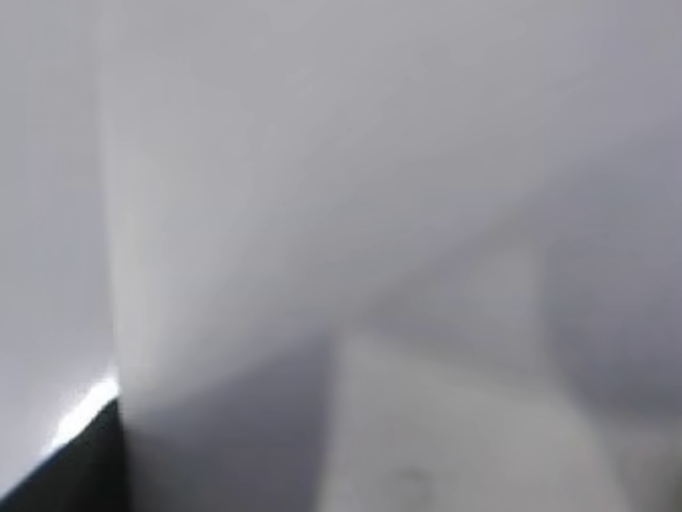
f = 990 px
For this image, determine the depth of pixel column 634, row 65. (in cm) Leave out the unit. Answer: 9.8
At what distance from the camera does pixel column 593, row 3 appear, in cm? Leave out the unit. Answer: 9.7
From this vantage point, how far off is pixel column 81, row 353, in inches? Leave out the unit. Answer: 7.9
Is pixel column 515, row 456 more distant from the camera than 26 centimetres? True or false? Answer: False.
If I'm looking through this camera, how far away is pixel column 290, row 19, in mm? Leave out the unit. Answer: 97
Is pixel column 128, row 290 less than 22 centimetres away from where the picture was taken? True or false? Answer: True.
